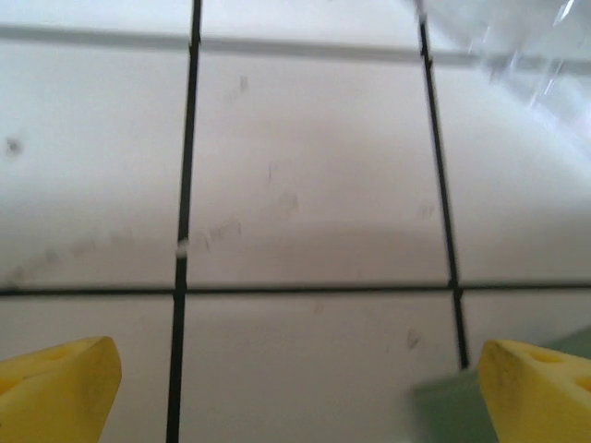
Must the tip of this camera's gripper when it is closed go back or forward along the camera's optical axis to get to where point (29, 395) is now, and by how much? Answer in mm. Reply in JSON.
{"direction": "back", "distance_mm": 30}

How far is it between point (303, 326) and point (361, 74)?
0.345ft

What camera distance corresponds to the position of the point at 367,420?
4.73 inches

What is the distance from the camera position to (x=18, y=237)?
0.405ft

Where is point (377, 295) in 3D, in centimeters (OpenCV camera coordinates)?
(3.0, 2.6, 13.1)

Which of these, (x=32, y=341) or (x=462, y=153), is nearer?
(x=32, y=341)

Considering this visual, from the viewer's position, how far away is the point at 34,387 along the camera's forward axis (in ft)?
0.216

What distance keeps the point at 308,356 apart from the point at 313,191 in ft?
0.194

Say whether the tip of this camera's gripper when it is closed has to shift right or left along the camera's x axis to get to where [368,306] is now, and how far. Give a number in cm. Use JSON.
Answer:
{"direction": "right", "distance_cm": 2.5}

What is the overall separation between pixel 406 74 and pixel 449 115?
0.025m

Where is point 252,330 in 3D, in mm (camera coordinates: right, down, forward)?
(-14, 36, 124)

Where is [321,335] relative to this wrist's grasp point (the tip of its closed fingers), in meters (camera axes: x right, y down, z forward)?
(0.008, 0.004, 0.032)

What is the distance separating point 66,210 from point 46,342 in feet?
0.145

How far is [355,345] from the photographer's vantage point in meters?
0.126

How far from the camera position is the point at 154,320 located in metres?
0.121

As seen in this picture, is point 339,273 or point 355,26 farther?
point 355,26

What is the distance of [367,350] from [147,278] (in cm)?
8.0

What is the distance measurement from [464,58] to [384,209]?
3.24 inches

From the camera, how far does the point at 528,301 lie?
13.6 centimetres

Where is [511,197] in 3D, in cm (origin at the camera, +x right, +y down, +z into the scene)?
(8.8, -1.0, 14.6)

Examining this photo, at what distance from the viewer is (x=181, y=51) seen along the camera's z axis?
5.80 inches

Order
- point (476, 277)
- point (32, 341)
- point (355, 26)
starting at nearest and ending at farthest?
1. point (32, 341)
2. point (476, 277)
3. point (355, 26)

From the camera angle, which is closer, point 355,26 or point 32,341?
point 32,341

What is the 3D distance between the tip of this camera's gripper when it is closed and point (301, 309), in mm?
34

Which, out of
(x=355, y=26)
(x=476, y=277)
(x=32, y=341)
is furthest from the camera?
(x=355, y=26)

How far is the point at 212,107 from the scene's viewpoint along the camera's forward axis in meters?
0.143

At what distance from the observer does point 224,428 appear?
0.379ft
